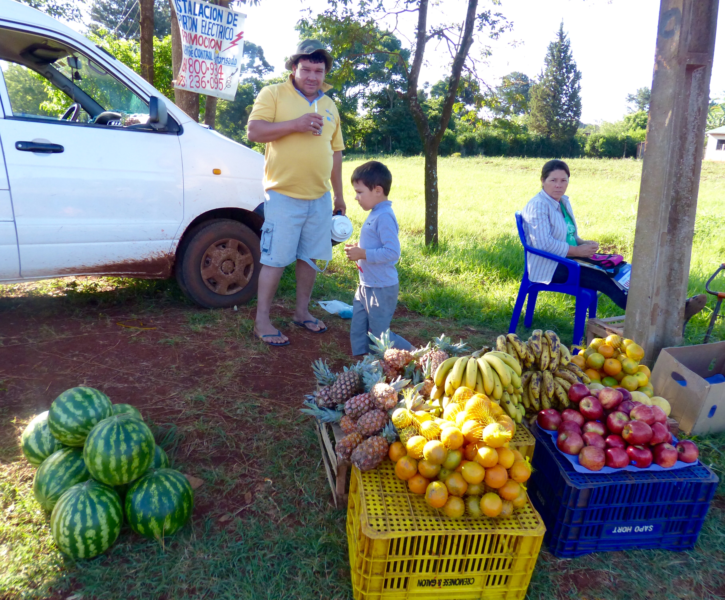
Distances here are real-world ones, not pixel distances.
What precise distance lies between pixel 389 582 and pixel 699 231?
11.0 m

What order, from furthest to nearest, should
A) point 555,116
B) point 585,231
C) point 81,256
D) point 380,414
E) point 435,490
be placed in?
point 555,116
point 585,231
point 81,256
point 380,414
point 435,490

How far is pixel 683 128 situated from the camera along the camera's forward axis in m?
3.41

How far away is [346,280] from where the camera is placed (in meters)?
6.23

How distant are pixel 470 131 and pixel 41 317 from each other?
43988 millimetres

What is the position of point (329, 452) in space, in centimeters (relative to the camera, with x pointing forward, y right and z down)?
(251, -17, 78)

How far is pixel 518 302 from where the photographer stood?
179 inches

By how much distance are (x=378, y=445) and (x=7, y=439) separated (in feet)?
7.29

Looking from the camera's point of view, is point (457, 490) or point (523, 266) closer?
point (457, 490)

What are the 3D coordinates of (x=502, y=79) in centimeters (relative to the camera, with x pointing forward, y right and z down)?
(738, 210, -330)

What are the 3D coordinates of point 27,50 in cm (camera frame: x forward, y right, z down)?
(426, -290, -216)

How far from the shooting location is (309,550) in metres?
2.21

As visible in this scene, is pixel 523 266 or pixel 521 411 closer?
pixel 521 411

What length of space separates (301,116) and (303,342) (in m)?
1.89

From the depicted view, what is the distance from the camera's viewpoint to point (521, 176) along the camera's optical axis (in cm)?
2372

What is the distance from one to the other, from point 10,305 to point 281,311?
101 inches

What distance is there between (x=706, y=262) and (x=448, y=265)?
4.26 meters

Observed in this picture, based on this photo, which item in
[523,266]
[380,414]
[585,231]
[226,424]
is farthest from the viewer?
[585,231]

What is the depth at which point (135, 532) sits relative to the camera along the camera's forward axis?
87.4 inches

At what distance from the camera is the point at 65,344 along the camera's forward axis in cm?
399

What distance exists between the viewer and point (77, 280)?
552 centimetres

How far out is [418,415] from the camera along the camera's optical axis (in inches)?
87.7

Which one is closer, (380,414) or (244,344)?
(380,414)
